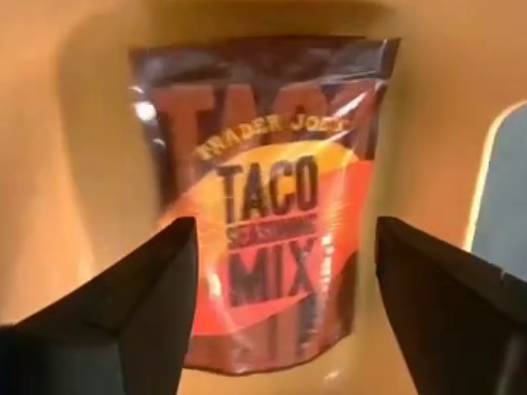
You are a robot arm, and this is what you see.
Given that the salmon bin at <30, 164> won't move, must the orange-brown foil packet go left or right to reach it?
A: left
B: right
A: left
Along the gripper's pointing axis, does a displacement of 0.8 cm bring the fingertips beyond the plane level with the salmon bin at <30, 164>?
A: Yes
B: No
B: No
